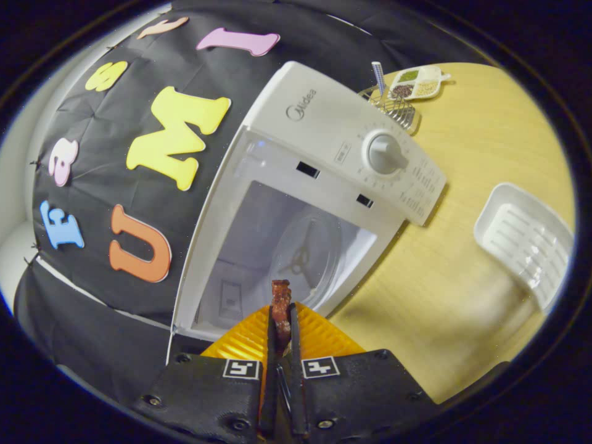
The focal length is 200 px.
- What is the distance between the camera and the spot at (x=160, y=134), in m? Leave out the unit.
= 0.480
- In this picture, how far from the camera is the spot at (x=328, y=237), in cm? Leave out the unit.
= 30.1
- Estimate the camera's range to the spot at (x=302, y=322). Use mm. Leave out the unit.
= 103
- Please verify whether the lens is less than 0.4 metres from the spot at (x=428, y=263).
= Yes
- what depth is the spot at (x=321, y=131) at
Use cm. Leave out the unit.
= 13.9
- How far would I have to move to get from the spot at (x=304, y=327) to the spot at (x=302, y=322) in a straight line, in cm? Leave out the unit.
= 0.6
